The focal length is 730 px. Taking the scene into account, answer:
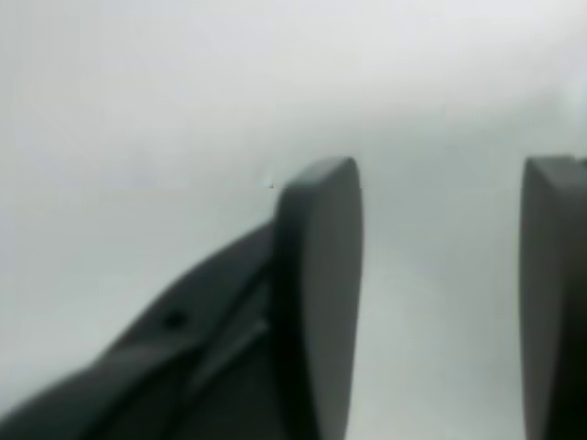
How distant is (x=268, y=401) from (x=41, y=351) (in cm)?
15.4

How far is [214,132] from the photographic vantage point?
230 mm

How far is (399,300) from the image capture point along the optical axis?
0.203 m

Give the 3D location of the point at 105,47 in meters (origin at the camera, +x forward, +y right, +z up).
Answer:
(0.247, -0.055, 0.053)

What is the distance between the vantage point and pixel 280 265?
93 mm

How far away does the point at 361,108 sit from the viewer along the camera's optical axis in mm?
218

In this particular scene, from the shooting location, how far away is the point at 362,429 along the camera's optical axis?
19.9 cm

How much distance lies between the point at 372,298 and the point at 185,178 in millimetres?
67

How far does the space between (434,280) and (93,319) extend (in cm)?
9.9

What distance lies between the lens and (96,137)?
24.1cm

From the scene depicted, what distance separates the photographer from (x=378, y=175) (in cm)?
21.3

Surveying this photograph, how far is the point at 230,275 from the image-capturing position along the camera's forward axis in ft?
0.315

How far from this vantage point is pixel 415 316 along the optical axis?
20.1cm

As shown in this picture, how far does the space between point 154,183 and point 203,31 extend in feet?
0.162

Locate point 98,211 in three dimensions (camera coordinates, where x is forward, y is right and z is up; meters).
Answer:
(0.236, -0.055, 0.002)

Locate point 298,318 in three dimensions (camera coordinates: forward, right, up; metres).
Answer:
(0.092, 0.001, -0.012)

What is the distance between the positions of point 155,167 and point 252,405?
15.1 centimetres

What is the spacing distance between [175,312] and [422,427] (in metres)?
0.122
